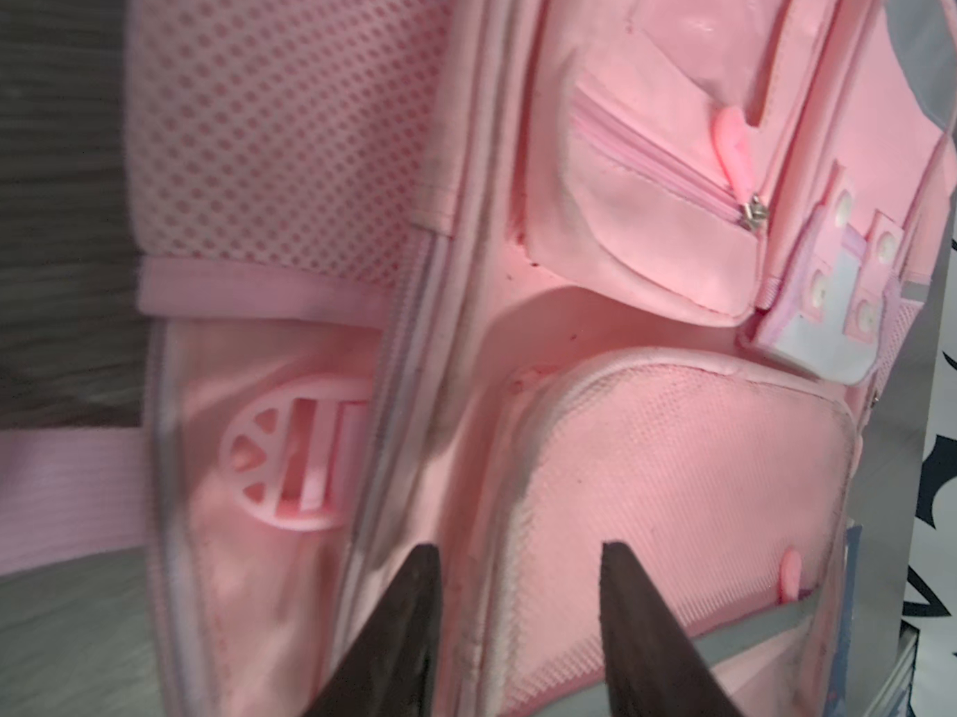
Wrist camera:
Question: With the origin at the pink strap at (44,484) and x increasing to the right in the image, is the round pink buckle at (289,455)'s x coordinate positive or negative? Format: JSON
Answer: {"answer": "positive"}

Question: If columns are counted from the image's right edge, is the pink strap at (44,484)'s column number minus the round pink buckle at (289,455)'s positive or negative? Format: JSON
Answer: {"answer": "positive"}

